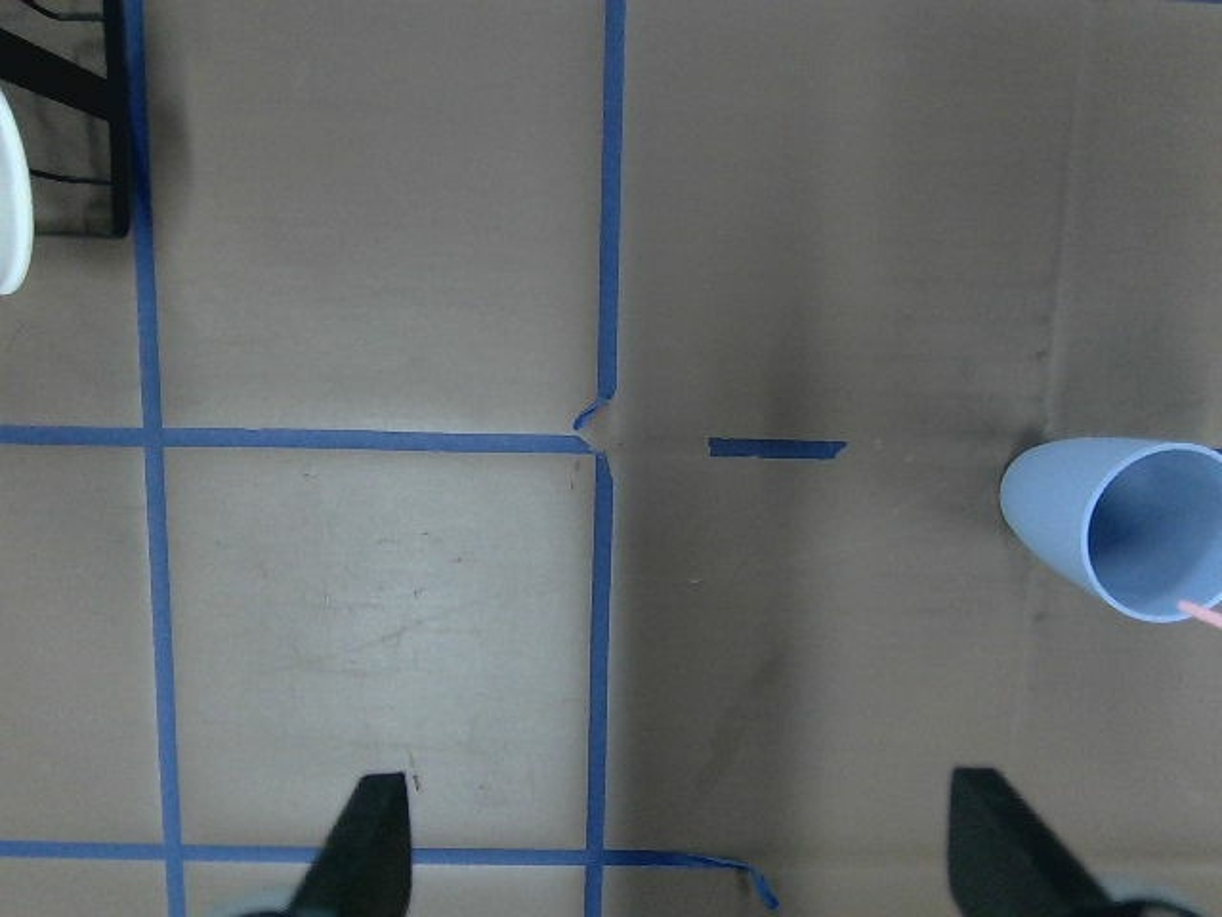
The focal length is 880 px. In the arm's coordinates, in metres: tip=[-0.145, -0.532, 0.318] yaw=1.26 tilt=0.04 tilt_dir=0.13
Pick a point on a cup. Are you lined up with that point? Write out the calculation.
Cup: pixel (1121, 514)
Going straight down, the gripper lands at: (629, 485)
Error right in the image ≈ 0.257 m
Error up in the image ≈ -0.015 m
Image right, in the arm's axes = (cos(yaw), sin(yaw)) = (cos(1.26), sin(1.26)) = (0.306, 0.952)
Image up, in the arm's axes = (-sin(yaw), cos(yaw)) = (-0.952, 0.306)
Move = error right * image right + error up * image up = 0.257 * (0.306, 0.952) + (-0.015) * (-0.952, 0.306) = (0.093, 0.240) m
New position = tip + move = (-0.145, -0.532) + (0.093, 0.240) = (-0.052, -0.292) m
Length of the move = sqrt(0.093^2 + 0.240^2) = 0.257 m
Lined up (within 0.02 m)? 0.257 >= 0.02, so no
